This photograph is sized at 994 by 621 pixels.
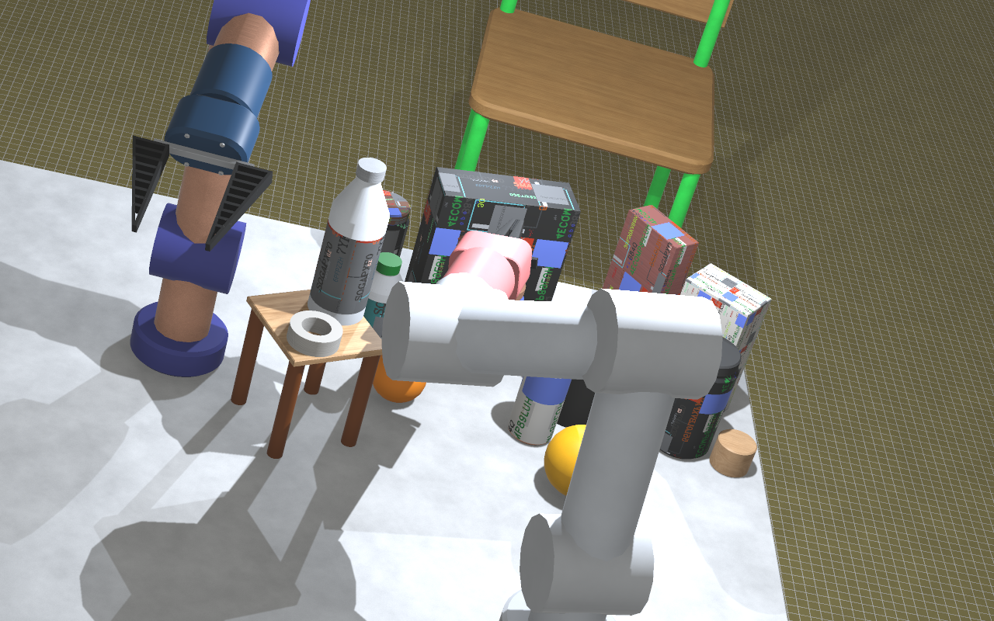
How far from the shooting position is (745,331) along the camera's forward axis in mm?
2375

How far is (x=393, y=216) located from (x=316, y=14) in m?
2.29

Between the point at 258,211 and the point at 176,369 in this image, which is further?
the point at 258,211

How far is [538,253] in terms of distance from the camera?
2391mm

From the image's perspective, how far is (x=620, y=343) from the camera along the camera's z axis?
181.8 cm

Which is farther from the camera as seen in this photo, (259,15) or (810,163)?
(810,163)

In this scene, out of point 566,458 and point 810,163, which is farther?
point 810,163

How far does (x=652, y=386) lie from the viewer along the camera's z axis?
1850 millimetres

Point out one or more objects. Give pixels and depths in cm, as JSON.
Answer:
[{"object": "bottle", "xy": [352, 246], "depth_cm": 212.3}]

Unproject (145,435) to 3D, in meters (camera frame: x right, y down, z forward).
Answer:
(-0.373, 0.133, 2.160)

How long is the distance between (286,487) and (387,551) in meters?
0.13

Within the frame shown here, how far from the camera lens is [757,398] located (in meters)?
3.81

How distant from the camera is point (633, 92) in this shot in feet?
12.07

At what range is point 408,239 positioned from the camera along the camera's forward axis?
395.9 cm

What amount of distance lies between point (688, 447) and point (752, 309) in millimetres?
177

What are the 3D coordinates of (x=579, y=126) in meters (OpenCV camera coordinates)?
(0.143, -0.319, 3.518)

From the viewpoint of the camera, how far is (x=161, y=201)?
2.54 meters

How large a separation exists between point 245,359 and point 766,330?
1.98 metres
